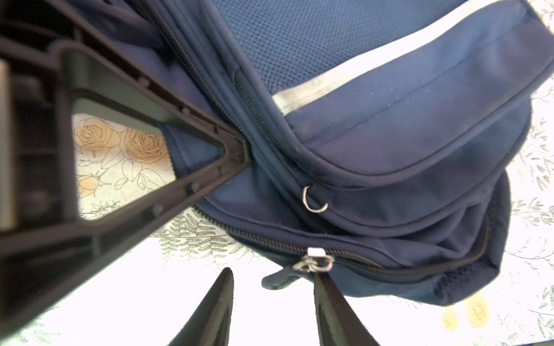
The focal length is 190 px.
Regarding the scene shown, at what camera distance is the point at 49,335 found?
0.471ft

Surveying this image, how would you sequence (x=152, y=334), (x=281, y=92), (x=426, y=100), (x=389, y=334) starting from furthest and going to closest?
(x=389, y=334) > (x=152, y=334) > (x=426, y=100) > (x=281, y=92)

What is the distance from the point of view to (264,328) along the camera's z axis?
0.174 m

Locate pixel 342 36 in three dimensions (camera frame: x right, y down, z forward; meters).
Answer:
(0.035, -0.063, 0.098)

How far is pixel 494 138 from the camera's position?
118 mm

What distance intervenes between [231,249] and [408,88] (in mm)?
171

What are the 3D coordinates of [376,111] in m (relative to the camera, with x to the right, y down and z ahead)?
(0.053, -0.027, 0.099)

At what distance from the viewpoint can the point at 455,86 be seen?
114 mm

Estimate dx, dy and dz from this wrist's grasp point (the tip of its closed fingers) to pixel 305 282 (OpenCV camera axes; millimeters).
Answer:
(31, 52, 91)

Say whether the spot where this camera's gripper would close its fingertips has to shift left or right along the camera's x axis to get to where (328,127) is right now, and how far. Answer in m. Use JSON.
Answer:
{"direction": "right", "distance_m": 0.026}

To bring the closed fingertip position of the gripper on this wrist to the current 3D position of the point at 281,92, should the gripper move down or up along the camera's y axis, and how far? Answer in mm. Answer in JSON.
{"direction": "up", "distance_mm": 82}

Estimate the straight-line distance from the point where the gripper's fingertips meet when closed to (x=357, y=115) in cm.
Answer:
8.6

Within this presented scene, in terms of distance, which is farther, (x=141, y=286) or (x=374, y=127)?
(x=141, y=286)

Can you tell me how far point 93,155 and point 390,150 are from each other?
0.220 metres

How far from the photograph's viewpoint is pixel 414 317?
0.202 metres

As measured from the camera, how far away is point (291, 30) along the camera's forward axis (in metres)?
0.089

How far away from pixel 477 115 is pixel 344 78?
0.083m

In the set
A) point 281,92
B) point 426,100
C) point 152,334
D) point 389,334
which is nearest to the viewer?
point 281,92

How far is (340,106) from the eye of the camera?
9.2 centimetres

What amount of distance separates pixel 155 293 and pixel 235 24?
0.190 metres

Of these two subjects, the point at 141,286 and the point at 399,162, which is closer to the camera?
the point at 399,162

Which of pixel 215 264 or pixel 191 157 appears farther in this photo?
pixel 215 264

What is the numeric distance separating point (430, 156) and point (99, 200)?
0.235 m

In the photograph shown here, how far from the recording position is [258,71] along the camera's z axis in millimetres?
84

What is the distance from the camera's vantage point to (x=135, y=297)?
0.157 m

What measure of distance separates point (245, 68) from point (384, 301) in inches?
9.41

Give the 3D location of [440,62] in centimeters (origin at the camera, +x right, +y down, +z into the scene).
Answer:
(9.7, -5.8, 11.3)
